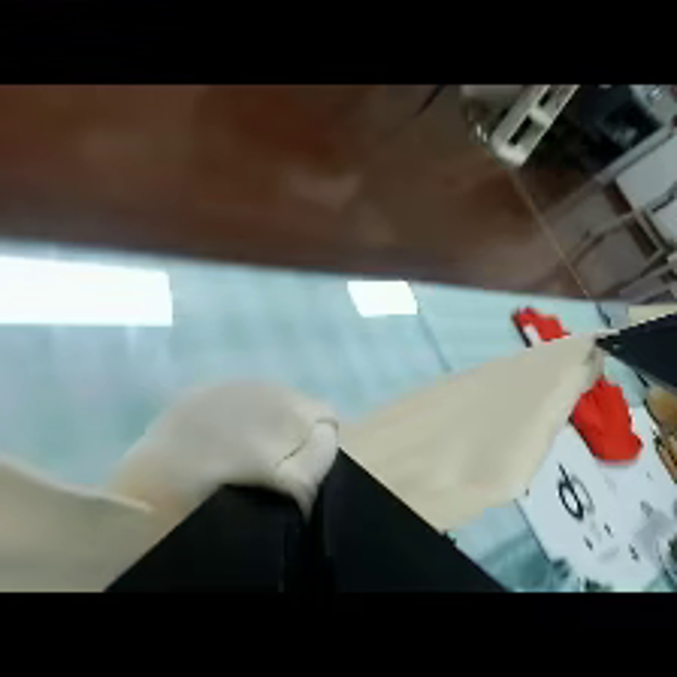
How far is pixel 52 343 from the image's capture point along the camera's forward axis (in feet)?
1.799

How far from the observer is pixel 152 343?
0.622 meters

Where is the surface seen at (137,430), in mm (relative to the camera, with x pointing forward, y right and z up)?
(570, -140, -63)

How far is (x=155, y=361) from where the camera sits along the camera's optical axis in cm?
61.5

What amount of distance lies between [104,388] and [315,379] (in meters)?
0.256

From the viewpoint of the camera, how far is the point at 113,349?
58.8 cm

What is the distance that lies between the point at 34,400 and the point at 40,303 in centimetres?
8.2

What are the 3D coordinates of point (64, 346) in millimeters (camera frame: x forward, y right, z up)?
(556, -192, 3)

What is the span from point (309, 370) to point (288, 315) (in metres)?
0.066

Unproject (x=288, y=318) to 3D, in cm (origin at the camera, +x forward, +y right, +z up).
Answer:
(77.9, -2.9, 3.4)

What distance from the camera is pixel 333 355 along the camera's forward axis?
807 millimetres

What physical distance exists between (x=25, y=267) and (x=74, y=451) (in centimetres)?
15.7

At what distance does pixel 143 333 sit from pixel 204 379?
6.8cm

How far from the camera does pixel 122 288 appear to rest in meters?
0.627

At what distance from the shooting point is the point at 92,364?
56.7 cm

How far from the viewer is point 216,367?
0.663 metres

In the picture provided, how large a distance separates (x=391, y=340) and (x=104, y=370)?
430mm

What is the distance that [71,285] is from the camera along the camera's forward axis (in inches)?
23.27
